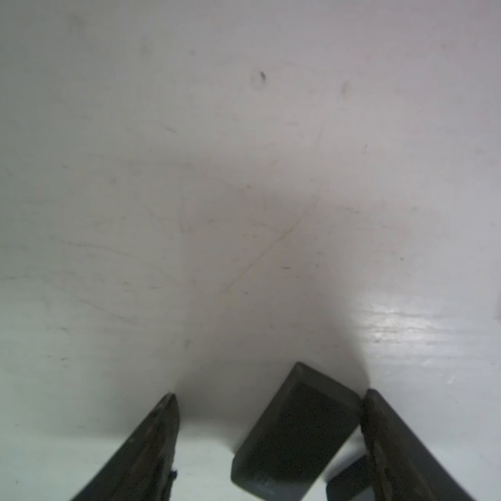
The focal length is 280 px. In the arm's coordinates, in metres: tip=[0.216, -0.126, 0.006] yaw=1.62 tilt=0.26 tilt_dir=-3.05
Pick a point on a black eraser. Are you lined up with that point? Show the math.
Black eraser: at (308, 421)
Where the gripper would land: (272, 406)
Error right in the image ~ 0.011 m
Error up in the image ~ 0.001 m
Image right, in the arm's axes = (cos(yaw), sin(yaw)) = (cos(1.62), sin(1.62)) = (-0.049, 0.999)
Image up, in the arm's axes = (-sin(yaw), cos(yaw)) = (-0.999, -0.049)
Move = error right * image right + error up * image up = 0.011 * (-0.049, 0.999) + 0.001 * (-0.999, -0.049) = (-0.002, 0.011) m
New position = tip + move = (0.216, -0.126) + (-0.002, 0.011) = (0.214, -0.115) m
Distance to move = sqrt((-0.002)**2 + 0.011**2) = 0.011 m
Lined up (within 0.02 m)? 0.011 < 0.02, so yes
